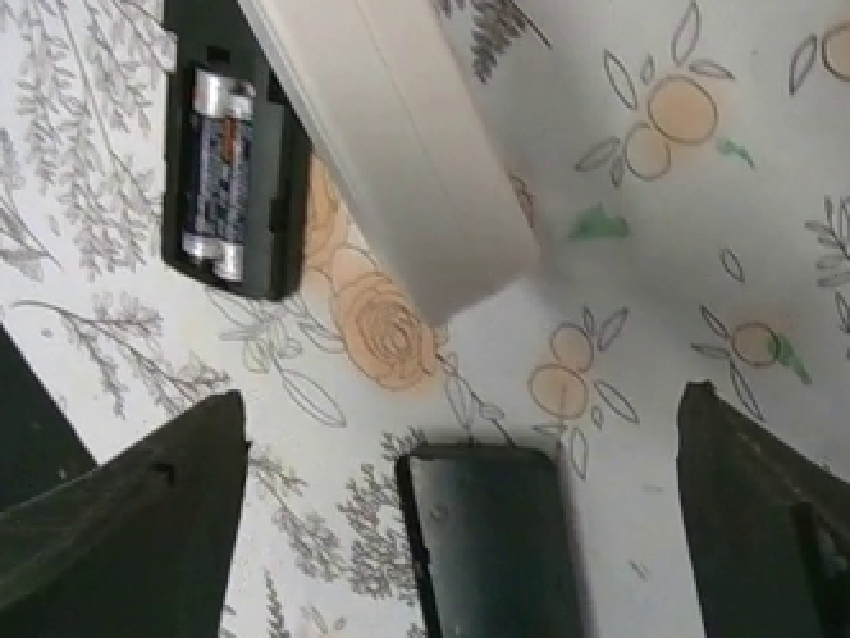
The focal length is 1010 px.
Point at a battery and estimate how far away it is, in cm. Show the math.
Position in the image: (224, 103)
Edges: (212, 266), (224, 75)
Size in pixels = √((224 − 212)² + (266 − 75)²) = 191 px
True size ≈ 4.4 cm
Distance from the camera = focal length × true size / size in pixels = 1010 × 4.4 / 191 = 23.3 cm
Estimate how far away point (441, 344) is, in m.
0.215
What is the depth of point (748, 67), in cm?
16.7
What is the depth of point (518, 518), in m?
0.208
